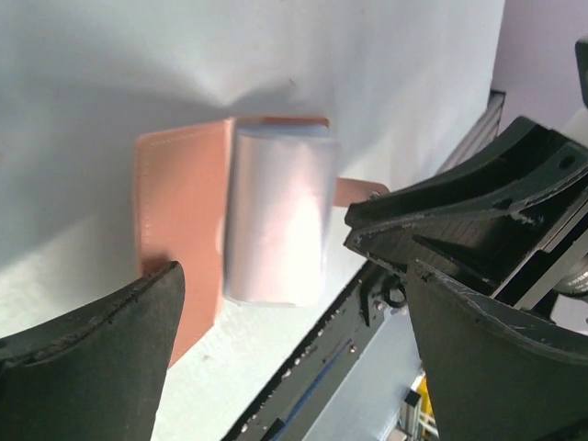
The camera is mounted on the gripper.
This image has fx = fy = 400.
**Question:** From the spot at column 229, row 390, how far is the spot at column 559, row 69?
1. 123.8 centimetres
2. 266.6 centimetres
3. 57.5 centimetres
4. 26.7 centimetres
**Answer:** 3

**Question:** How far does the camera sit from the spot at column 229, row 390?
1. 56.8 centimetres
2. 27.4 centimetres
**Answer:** 2

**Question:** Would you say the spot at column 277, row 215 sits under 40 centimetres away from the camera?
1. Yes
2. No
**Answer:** 1

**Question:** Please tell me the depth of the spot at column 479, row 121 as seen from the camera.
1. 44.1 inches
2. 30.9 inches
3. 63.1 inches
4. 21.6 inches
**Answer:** 4

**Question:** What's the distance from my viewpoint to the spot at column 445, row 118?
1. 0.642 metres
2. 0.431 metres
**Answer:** 2

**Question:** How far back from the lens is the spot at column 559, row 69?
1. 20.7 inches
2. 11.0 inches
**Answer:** 1

